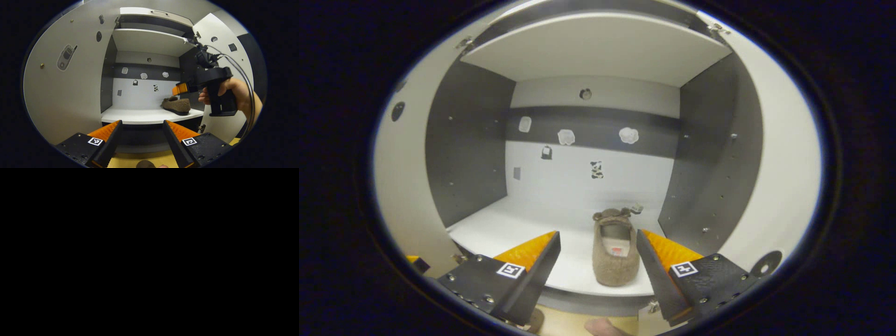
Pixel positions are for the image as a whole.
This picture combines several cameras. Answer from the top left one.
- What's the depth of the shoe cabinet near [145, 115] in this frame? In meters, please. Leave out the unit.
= 0.345
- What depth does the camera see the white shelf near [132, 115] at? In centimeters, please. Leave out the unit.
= 31.6
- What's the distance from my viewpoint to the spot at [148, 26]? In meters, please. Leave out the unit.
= 0.428
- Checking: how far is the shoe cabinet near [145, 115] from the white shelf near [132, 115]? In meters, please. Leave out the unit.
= 0.062
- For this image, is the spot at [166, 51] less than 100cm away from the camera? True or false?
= true
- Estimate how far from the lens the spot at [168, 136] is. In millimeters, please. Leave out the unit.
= 101
